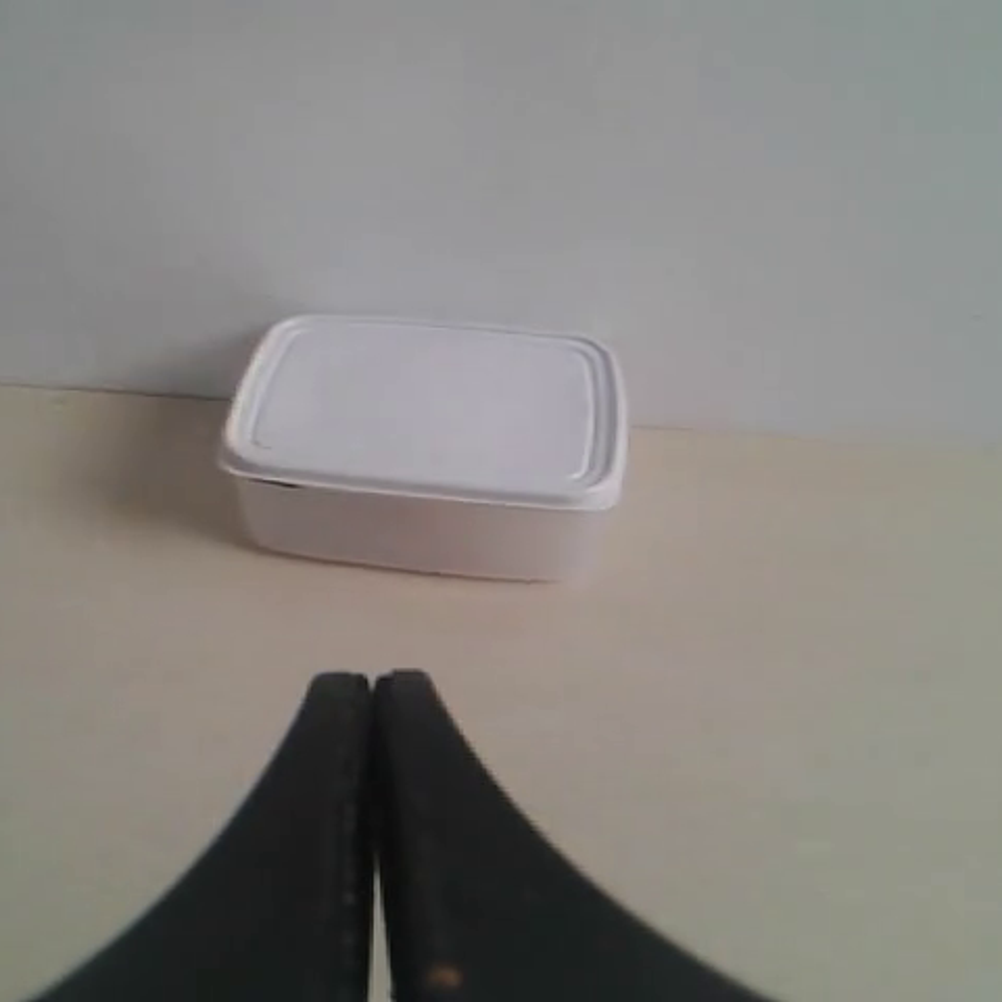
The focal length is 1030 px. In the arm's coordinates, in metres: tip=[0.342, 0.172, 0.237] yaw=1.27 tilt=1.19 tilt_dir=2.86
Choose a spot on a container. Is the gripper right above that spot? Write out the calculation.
Container: at (426, 439)
Where the gripper would land: below the image
Offset right in the image ≈ 0.023 m
Offset up in the image ≈ 0.307 m
Image right, in the arm's axes = (cos(yaw), sin(yaw)) = (cos(1.27), sin(1.27)) = (0.296, 0.955)
Image up, in the arm's axes = (-sin(yaw), cos(yaw)) = (-0.955, 0.296)
Move = offset right × image right + offset up × image up = 0.023 × (0.296, 0.955) + 0.307 × (-0.955, 0.296) = (-0.286, 0.113) m
New position = tip + move = (0.342, 0.172) + (-0.286, 0.113) = (0.056, 0.285) m
Distance to move = √((-0.286)² + 0.113²) = 0.308 m
Lined up (within 0.02 m)? 0.308 ≥ 0.02, so no
